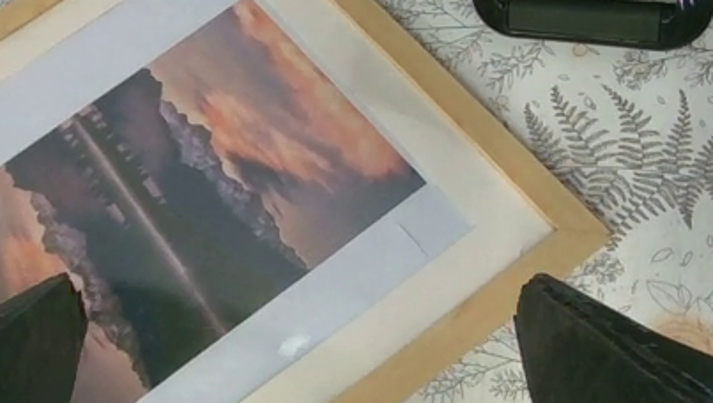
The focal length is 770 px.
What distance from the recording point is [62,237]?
49.2cm

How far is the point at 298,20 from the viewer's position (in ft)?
1.78

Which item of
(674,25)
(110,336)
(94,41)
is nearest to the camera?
(674,25)

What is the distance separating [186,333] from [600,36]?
0.30 meters

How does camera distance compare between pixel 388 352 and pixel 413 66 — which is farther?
pixel 413 66

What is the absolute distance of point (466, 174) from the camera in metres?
0.49

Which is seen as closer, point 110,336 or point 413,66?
point 110,336

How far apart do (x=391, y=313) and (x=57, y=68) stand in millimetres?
303

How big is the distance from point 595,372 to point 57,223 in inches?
17.76

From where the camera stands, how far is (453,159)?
0.49 meters

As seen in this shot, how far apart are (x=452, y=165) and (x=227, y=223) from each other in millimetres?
148

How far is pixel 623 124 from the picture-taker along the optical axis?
463 millimetres

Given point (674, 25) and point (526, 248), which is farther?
point (526, 248)

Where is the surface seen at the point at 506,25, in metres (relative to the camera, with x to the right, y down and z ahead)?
(0.092, -0.109, 0.480)

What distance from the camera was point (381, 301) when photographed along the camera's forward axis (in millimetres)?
461

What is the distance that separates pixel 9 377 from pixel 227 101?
426 millimetres

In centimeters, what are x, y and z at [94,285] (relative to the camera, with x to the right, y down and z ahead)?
(-16.8, 5.4, 47.7)

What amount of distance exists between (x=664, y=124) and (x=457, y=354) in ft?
0.58

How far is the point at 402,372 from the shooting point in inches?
17.48

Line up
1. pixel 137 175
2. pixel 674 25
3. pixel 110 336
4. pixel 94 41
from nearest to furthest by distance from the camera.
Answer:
pixel 674 25 → pixel 110 336 → pixel 137 175 → pixel 94 41

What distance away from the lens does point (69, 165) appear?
0.51m

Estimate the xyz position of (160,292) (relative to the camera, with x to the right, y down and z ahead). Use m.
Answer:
(-0.124, 0.057, 0.473)

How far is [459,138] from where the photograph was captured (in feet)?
1.64
